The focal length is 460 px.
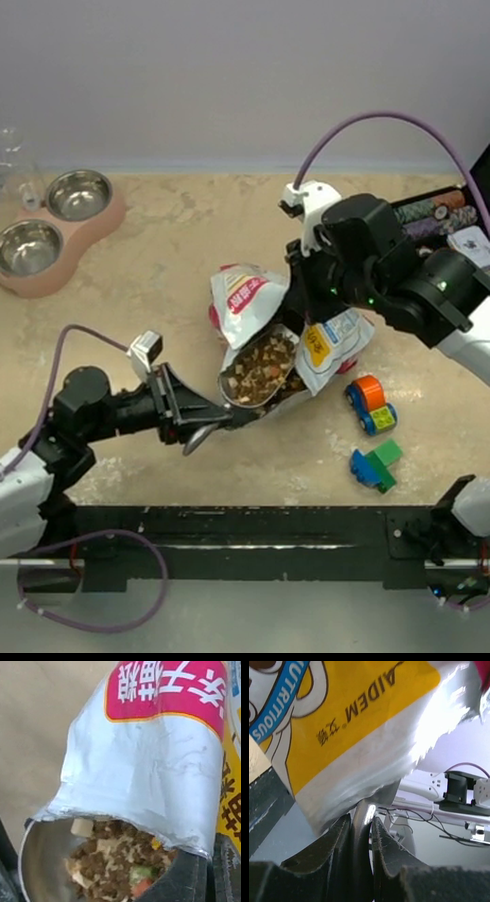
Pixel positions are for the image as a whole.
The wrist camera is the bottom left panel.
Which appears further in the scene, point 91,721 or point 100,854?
point 100,854

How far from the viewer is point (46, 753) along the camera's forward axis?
1.574 ft

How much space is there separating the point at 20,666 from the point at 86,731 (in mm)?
314

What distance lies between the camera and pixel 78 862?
0.926 feet

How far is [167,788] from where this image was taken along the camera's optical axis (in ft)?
0.475

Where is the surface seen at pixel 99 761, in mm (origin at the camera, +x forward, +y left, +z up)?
(189, 8, 8)

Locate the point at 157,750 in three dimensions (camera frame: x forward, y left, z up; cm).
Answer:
(15.9, -1.3, 1.1)

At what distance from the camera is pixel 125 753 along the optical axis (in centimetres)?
17.9

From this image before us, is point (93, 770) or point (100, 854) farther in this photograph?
point (100, 854)

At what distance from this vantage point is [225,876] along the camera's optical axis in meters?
0.102

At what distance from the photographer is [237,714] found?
0.571ft

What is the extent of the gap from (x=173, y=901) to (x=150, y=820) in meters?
0.065

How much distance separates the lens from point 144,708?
0.574 ft

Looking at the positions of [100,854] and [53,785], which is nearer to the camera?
[100,854]

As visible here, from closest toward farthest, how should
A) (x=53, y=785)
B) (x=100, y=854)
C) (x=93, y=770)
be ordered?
(x=93, y=770) < (x=100, y=854) < (x=53, y=785)

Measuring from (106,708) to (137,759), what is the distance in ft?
0.111

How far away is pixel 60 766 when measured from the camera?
0.474 m

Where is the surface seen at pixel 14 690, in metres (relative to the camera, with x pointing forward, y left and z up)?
(0.492, 0.102, 0.091)

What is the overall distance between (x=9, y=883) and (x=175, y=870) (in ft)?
0.623

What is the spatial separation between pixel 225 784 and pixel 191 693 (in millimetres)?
35

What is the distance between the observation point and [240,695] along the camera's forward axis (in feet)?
0.580

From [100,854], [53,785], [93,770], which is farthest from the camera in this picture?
[53,785]
